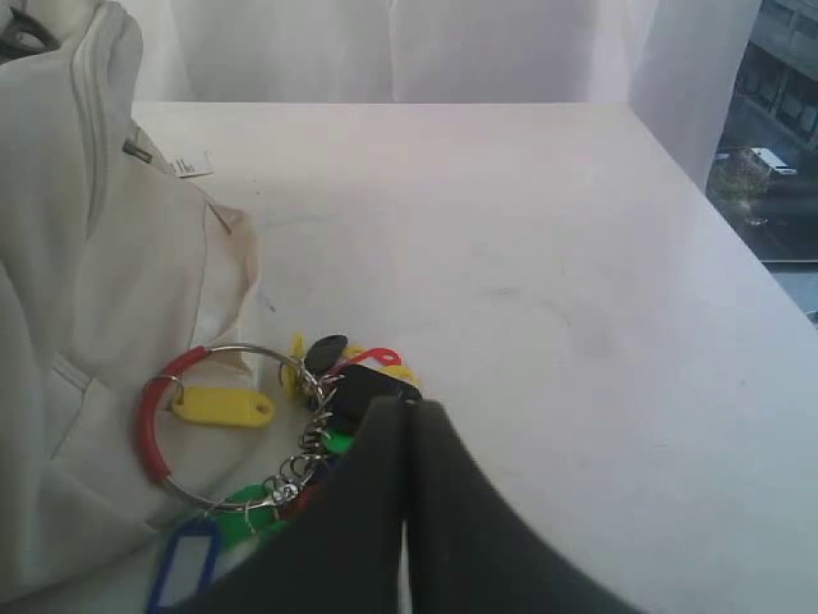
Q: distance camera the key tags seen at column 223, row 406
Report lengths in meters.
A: Around 0.319 meters
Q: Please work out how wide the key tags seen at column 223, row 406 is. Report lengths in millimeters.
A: Around 19 millimeters
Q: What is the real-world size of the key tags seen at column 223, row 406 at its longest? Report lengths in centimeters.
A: Around 5.0 centimeters
